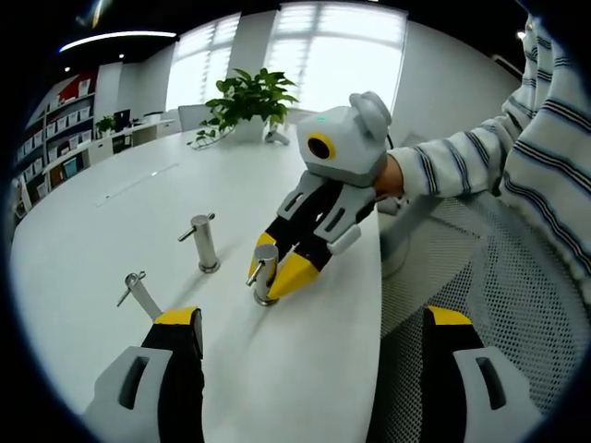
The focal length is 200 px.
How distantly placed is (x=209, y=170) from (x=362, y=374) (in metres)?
0.526

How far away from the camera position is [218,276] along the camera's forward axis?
198mm

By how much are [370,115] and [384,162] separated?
56 millimetres

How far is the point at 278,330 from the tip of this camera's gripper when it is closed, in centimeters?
6.7

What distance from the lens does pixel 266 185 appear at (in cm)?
42.1

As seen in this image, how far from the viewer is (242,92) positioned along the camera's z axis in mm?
661

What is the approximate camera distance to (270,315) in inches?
6.83

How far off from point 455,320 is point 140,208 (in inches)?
17.70

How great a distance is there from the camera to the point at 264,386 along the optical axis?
11.4 cm

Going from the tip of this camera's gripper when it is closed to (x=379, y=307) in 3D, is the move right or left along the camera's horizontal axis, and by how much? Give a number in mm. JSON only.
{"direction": "right", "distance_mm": 77}

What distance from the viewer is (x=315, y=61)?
182.4 cm

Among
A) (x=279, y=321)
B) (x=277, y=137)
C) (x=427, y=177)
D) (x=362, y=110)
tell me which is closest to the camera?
(x=362, y=110)

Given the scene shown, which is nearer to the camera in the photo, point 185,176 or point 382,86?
point 185,176

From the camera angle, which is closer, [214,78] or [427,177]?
[427,177]

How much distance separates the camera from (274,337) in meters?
0.155

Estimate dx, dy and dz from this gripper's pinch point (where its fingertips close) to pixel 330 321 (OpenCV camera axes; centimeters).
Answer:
(1.7, 3.6, 6.3)

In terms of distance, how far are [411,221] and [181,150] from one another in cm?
78.5

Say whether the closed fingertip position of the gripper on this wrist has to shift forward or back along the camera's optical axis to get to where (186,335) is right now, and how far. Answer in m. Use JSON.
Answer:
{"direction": "back", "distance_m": 0.049}

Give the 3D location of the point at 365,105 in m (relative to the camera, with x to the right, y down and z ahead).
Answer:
(0.044, -0.096, 0.131)

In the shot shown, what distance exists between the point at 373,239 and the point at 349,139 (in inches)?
8.16

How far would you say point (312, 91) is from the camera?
80.97 inches

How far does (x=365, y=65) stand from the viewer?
170.8cm

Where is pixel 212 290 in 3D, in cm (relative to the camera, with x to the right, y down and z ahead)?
(-10.2, 6.7, 18.2)

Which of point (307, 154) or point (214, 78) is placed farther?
point (214, 78)

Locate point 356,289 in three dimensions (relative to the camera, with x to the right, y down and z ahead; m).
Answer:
(0.056, 0.074, 0.219)

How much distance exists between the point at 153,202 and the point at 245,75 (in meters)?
0.719

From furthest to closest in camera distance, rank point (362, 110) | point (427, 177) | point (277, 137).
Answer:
point (277, 137) > point (427, 177) > point (362, 110)
